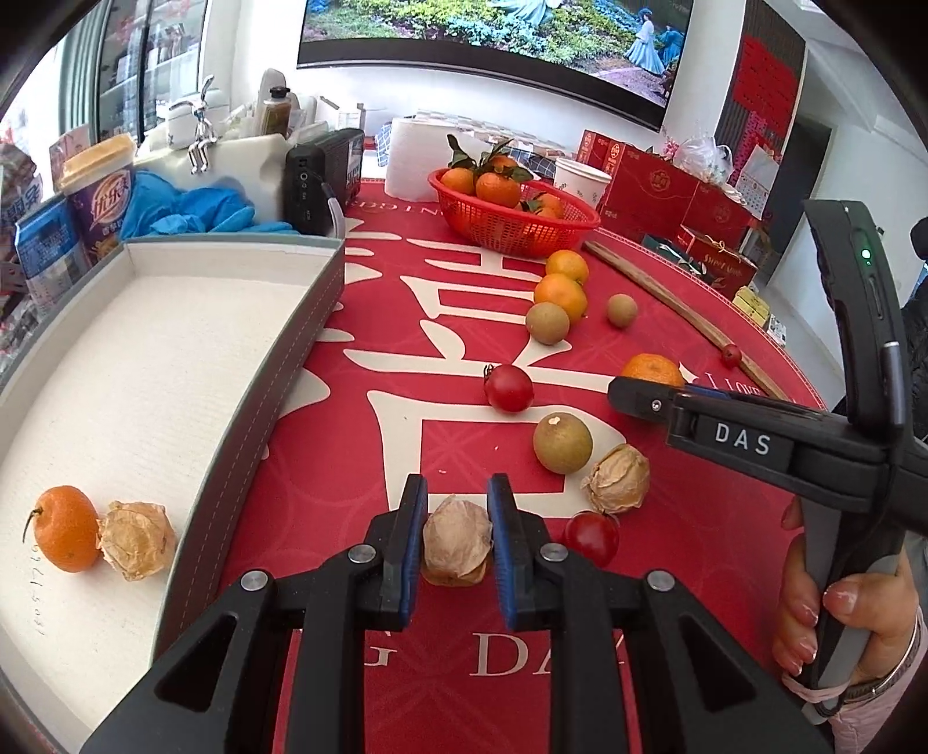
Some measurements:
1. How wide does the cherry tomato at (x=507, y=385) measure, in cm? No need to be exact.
It's about 2cm across.
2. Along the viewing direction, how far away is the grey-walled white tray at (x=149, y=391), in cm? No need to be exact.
It's roughly 14cm from the lens.
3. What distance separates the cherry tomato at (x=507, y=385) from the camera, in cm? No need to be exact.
Roughly 16cm from the viewpoint.
